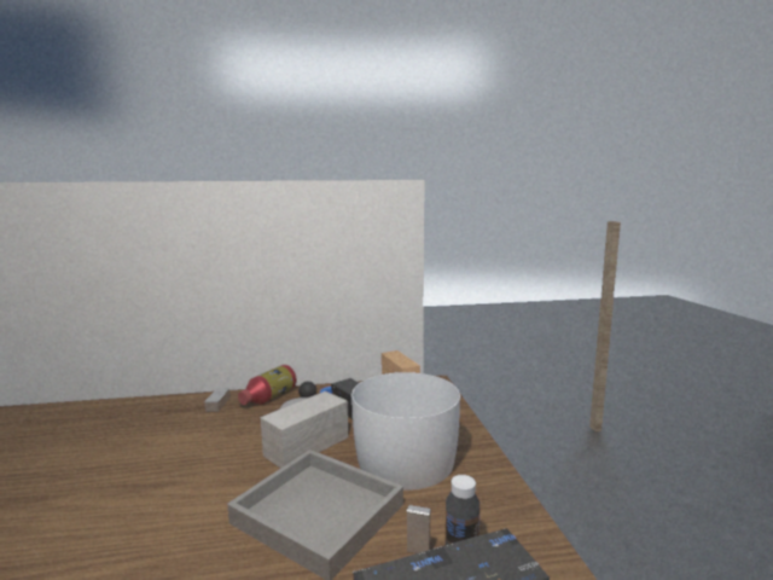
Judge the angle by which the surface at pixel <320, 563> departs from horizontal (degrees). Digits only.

89

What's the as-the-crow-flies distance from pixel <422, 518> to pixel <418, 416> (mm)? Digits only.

304

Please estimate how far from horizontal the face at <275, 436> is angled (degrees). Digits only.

90

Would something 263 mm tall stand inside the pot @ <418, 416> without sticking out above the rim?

no

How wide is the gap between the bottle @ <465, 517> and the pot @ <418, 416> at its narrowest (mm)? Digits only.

103

